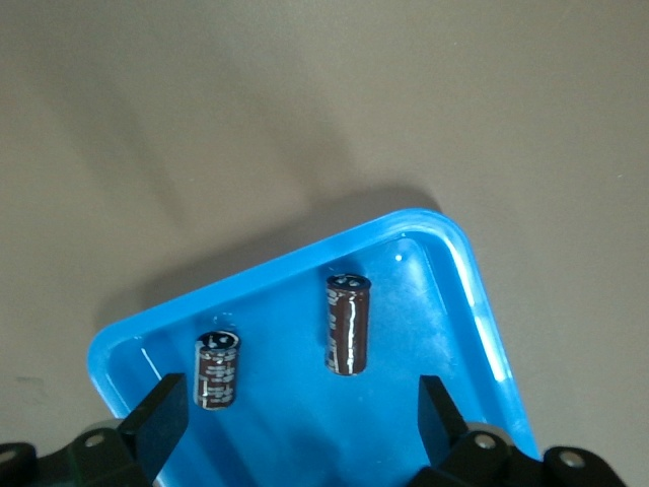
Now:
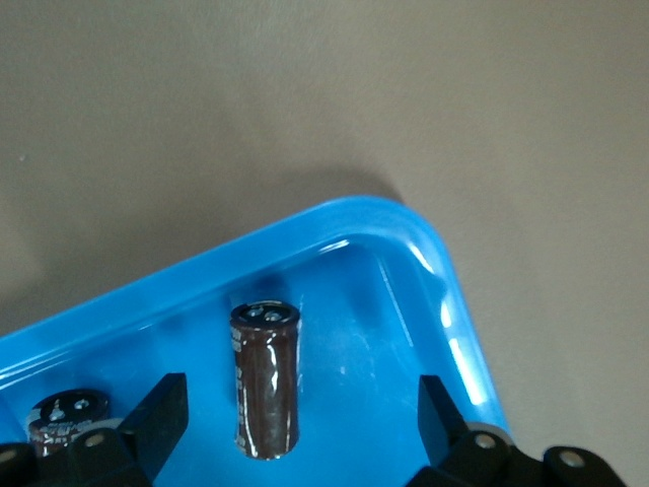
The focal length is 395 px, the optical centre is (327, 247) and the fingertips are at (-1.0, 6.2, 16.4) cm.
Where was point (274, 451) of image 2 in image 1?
[351, 371]
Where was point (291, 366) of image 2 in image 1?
[365, 317]
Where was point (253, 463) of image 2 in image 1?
[337, 377]
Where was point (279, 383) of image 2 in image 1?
[356, 327]
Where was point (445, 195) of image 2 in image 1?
[469, 204]
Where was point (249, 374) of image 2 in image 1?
[339, 320]
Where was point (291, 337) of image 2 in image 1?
[365, 297]
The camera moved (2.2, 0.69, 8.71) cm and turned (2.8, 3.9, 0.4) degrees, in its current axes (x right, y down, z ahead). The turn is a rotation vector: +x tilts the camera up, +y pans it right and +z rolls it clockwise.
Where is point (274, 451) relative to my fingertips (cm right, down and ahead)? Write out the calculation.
In image 1: (351, 371)
Lens distortion: small
With the camera's turn undone = (351, 371) rotated by (-2.8, -3.9, -0.4) degrees = (325, 392)
Parallax in y = 392 − 451 = -59 px
Pixels from centre = 392 − 247 = 145 px
Depth = (focal length × move down − pixels from centre × move ahead) / parallax = (395 × 0.69 − 145 × 8.71) / (-59) = (272.55 − 1262.95) / (-59) = -990.4 / (-59) = 16.8 cm
Right of the camera = (x − centre x) × depth / focal length = (274 − 327) × 16.8 / 395 = -2.3 cm
Down from the camera = (y − centre y) × depth / focal length = (451 − 247) × 16.8 / 395 = 8.7 cm
From the fingertips = (right, down, depth) − fingertips = (-2.3, 8.7, 16.8) − (-1.0, 6.2, 16.4) = (-1.3, 2.5, 0.4) cm
Would the fingertips close on that exact spot? no
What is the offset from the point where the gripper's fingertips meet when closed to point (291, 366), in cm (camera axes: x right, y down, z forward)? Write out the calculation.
In image 1: (365, 317)
Lens distortion: small
With the camera's turn undone = (365, 317) rotated by (-2.8, -3.9, -0.4) degrees = (339, 337)
Parallax in x = 339 − 291 = 48 px
Pixels from centre = 339 − 327 = 12 px
Depth = (focal length × move right − pixels from centre × move ahead) / parallax = (395 × 2.2 − 12 × 8.71) / 48 = (869 − 104.52) / 48 = 764.48 / 48 = 15.9 cm
Right of the camera = (x − centre x) × depth / focal length = (291 − 327) × 15.9 / 395 = -1.4 cm
Down from the camera = (y − centre y) × depth / focal length = (366 − 247) × 15.9 / 395 = 4.8 cm
From the fingertips = (right, down, depth) − fingertips = (-1.4, 4.8, 15.9) − (-1.0, 6.2, 16.4) = (-0.4, -1.4, -0.5) cm
Would the fingertips close on that exact spot? maybe
